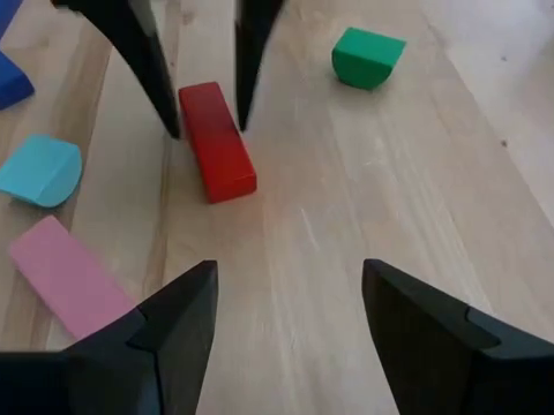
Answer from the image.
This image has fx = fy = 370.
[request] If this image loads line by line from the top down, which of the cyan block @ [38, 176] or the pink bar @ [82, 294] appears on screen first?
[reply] the cyan block
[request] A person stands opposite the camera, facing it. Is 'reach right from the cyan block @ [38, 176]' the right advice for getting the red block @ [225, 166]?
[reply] no
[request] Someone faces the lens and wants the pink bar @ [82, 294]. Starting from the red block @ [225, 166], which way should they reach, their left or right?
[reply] right
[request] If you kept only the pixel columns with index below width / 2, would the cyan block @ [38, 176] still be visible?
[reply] yes
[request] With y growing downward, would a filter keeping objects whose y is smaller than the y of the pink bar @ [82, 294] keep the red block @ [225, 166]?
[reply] yes
